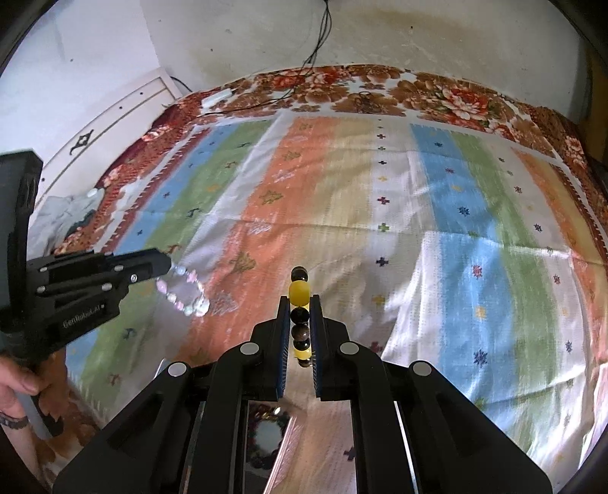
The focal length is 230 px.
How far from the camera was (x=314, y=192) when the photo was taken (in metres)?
0.387

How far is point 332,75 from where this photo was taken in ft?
2.337

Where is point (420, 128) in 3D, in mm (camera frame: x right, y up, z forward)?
(308, 316, 496)

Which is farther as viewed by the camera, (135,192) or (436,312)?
(135,192)

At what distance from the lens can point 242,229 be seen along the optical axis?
0.361 m

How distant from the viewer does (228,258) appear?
33.0cm

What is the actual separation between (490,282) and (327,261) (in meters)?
0.232

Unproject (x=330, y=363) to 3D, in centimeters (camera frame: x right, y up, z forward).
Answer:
(0.9, -3.9, 7.2)

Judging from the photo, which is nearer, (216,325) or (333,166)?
(216,325)

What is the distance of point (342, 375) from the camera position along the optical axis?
6.8cm

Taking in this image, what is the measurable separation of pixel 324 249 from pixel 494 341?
259 millimetres

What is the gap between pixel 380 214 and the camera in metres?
0.335

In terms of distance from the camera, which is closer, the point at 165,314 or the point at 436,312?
the point at 436,312

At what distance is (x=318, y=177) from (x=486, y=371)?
401mm

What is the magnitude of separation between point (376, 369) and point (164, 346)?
294 millimetres

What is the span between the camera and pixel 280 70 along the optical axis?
31.00 inches

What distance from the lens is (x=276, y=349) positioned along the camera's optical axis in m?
0.078
